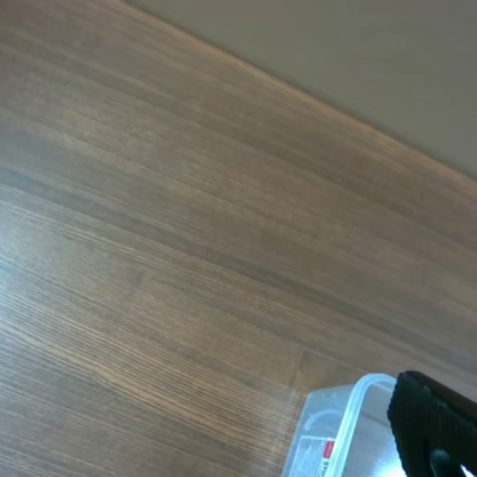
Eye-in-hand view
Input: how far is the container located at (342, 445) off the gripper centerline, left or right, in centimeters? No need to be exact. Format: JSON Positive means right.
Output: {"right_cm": 10}
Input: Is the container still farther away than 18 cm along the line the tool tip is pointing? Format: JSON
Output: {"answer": false}
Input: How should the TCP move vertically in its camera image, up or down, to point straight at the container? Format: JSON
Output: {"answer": "down"}
